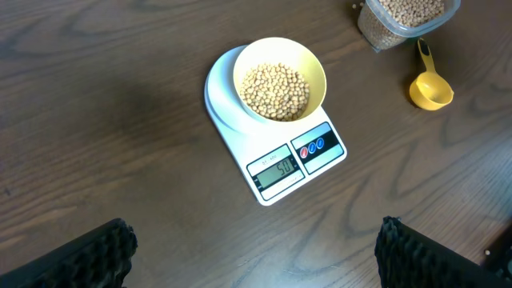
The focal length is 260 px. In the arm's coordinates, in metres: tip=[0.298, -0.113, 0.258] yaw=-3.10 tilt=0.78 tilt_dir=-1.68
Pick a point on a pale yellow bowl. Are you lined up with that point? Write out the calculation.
Pale yellow bowl: at (274, 50)
Going straight down, the gripper lands at: (227, 231)
Error right in the image ≈ 0.052 m
Error up in the image ≈ 0.235 m
Image right, in the arm's axes = (cos(yaw), sin(yaw)) = (cos(-3.10), sin(-3.10)) = (-0.999, -0.042)
Image up, in the arm's axes = (-sin(yaw), cos(yaw)) = (0.042, -0.999)
Move = error right · image right + error up · image up = 0.052 · (-0.999, -0.042) + 0.235 · (0.042, -0.999) = (-0.042, -0.237) m
Goal = tip + move = (0.298, -0.113) + (-0.042, -0.237) = (0.256, -0.350) m
Distance to move = √((-0.042)² + (-0.237)²) = 0.241 m
Lined up (within 0.02 m)? 0.241 ≥ 0.02, so no
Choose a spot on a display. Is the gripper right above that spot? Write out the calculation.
Display: at (282, 169)
Going straight down, the gripper lands at: (227, 231)
Error right in the image ≈ 0.071 m
Error up in the image ≈ 0.082 m
Image right, in the arm's axes = (cos(yaw), sin(yaw)) = (cos(-3.10), sin(-3.10)) = (-0.999, -0.042)
Image up, in the arm's axes = (-sin(yaw), cos(yaw)) = (0.042, -0.999)
Move = error right · image right + error up · image up = 0.071 · (-0.999, -0.042) + 0.082 · (0.042, -0.999) = (-0.067, -0.085) m
Goal = tip + move = (0.298, -0.113) + (-0.067, -0.085) = (0.231, -0.198) m
Distance to move = √((-0.067)² + (-0.085)²) = 0.108 m
Lined up (within 0.02 m)? 0.108 ≥ 0.02, so no
